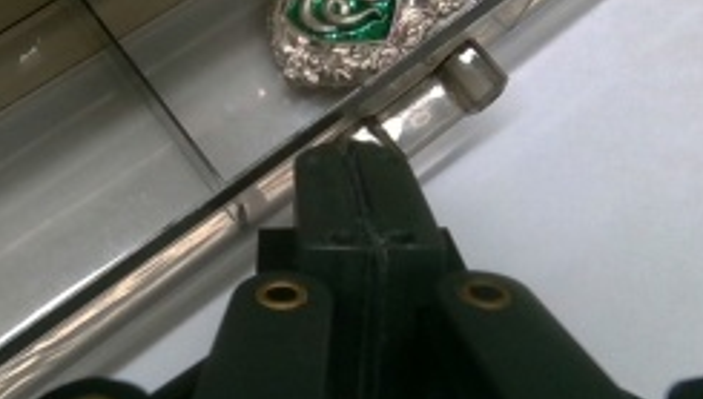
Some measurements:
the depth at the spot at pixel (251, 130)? about 0.127 m
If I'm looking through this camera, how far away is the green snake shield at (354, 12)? about 0.135 m
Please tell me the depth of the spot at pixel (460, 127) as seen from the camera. about 0.132 m
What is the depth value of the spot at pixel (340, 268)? about 0.075 m
